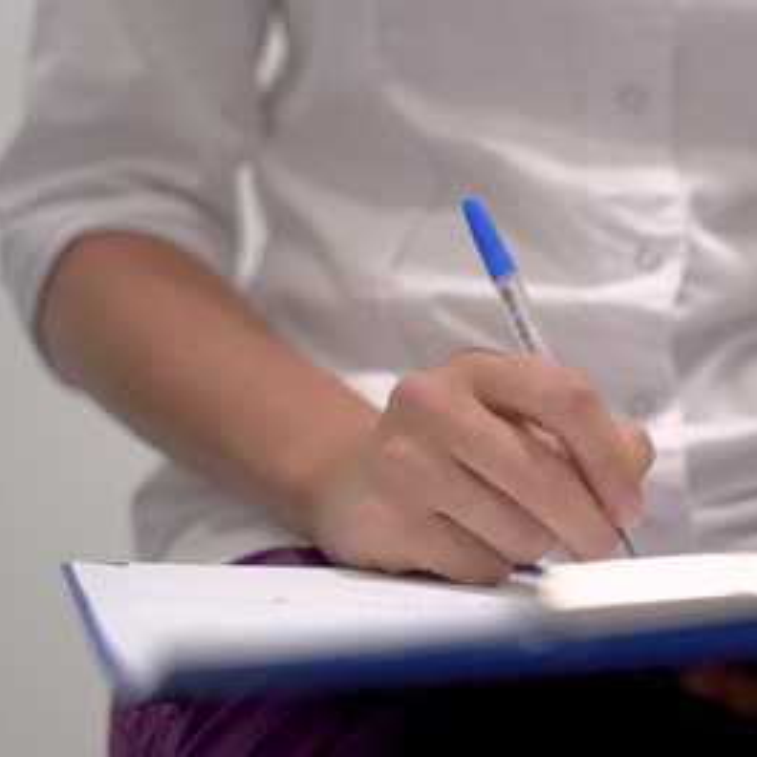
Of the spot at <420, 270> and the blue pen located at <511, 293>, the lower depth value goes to the blue pen located at <511, 293>.
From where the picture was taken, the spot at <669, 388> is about 38.5 inches away.
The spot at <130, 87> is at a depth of 38.6 inches.
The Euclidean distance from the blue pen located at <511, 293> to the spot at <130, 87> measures 9.4 inches.
